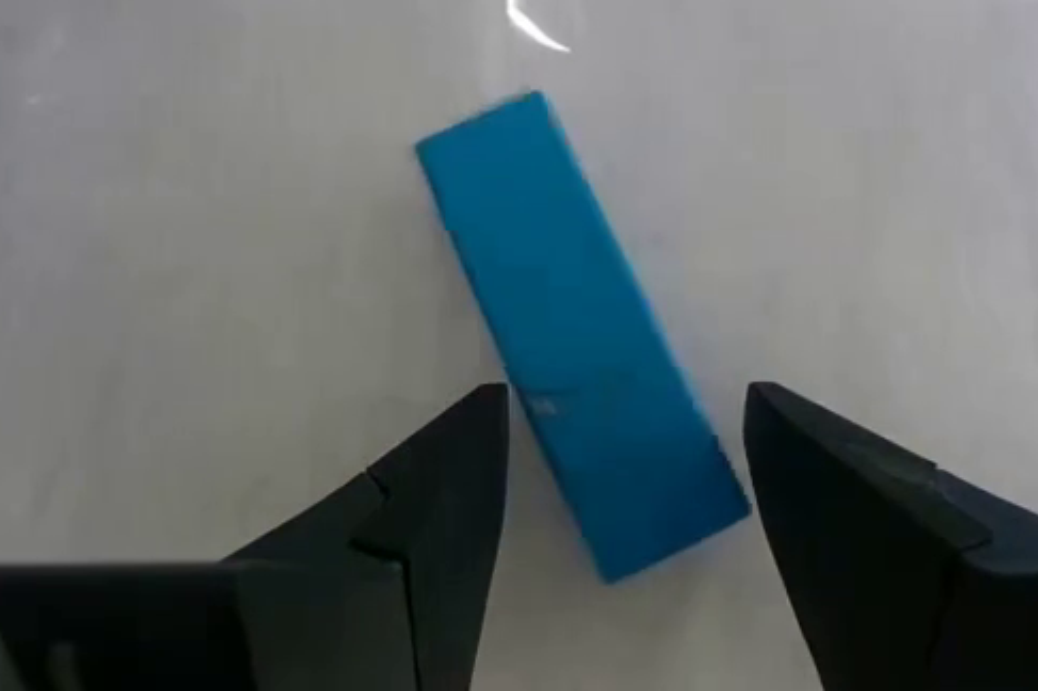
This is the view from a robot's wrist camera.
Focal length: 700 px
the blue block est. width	0.020m
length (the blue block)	0.064m
